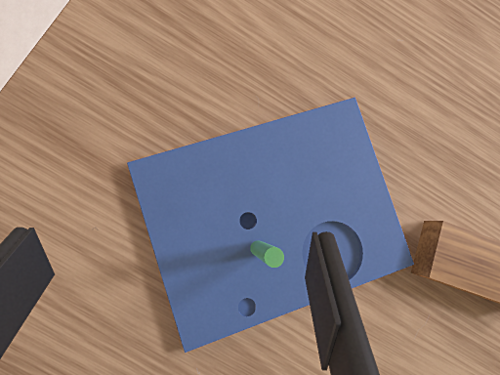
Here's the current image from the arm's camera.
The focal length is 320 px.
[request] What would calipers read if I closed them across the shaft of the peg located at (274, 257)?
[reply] About 1 cm
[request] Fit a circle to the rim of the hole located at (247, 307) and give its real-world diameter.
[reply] About 1 cm
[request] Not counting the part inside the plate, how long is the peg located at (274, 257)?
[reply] About 5 cm
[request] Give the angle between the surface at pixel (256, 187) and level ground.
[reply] About 0 degrees
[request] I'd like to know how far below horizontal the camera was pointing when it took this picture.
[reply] About 81 degrees
